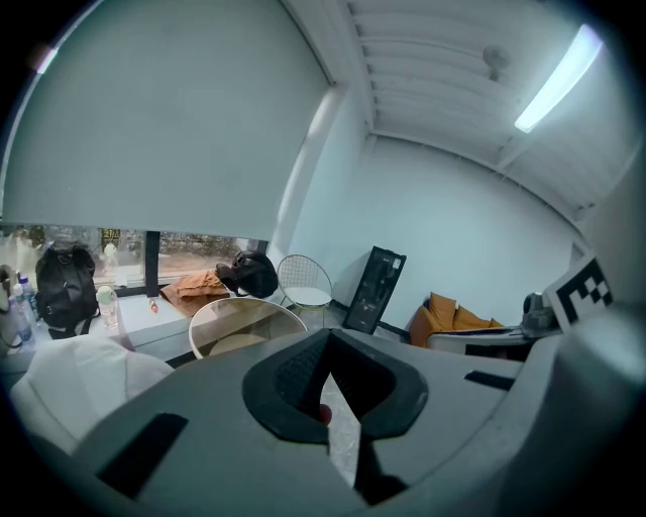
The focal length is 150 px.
Q: Which would the camera see as farther away: pixel column 187, row 242 or pixel column 382, row 157?
A: pixel column 382, row 157
Q: Which would the camera see as farther away: pixel column 242, row 241 or pixel column 352, row 260?
A: pixel column 352, row 260
Q: Which would the camera see as farther away: pixel column 351, row 267 or pixel column 301, row 327?
A: pixel column 351, row 267
Q: Can you tell how far pixel column 388, row 232 is from the camera in metres? Round it.
A: 1.9
Q: how far away is pixel column 187, row 242 from pixel column 351, row 267
I need it in metres. Round it.
A: 1.9
